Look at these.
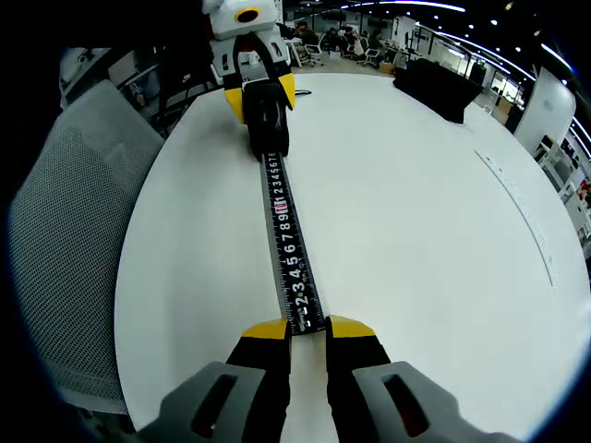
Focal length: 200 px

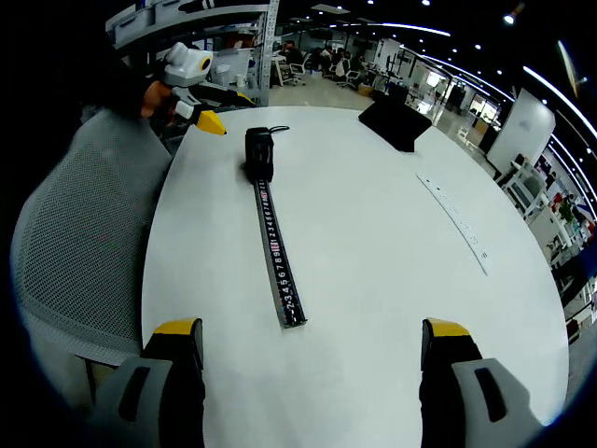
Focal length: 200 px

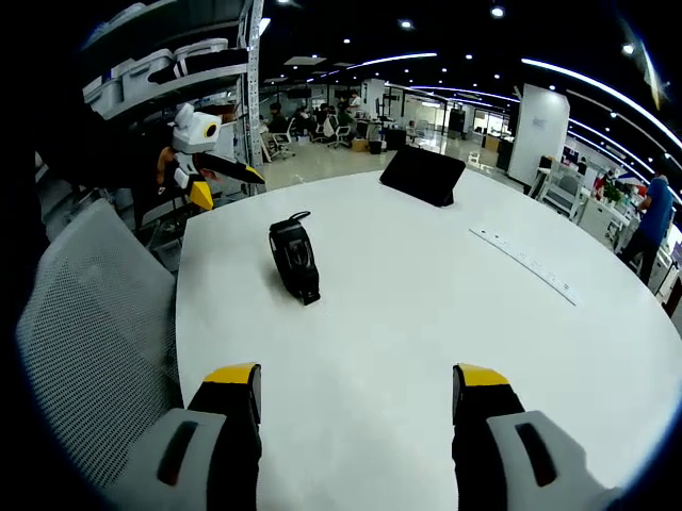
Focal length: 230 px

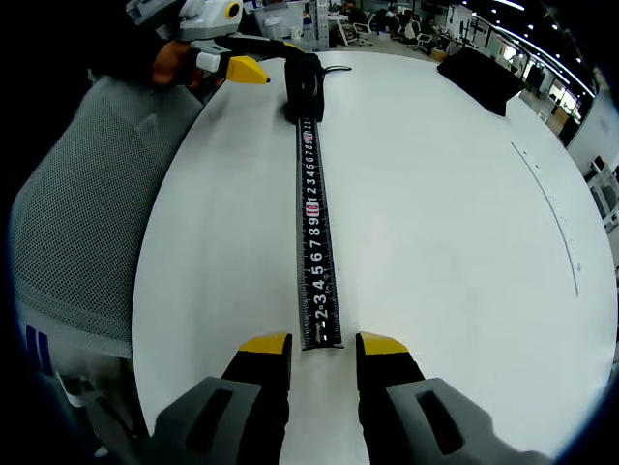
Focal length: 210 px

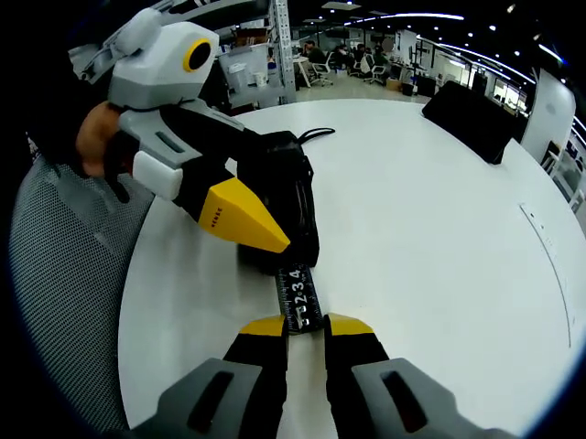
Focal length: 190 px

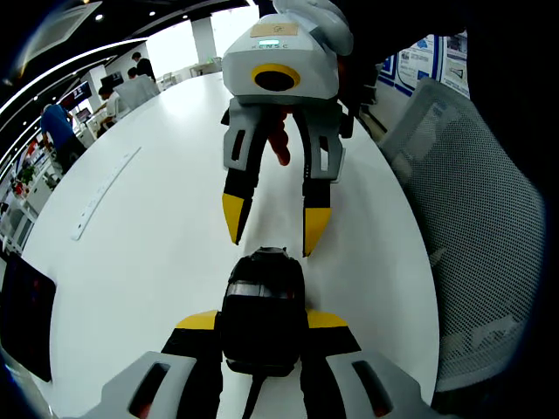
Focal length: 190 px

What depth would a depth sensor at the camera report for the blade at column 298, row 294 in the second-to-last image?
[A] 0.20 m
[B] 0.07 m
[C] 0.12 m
C
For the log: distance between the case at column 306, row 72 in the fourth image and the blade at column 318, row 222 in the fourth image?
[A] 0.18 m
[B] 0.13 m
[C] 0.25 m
A
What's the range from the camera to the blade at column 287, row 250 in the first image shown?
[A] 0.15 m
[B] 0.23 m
A
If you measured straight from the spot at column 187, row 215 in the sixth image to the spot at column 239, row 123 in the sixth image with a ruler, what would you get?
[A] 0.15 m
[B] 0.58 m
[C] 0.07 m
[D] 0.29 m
A
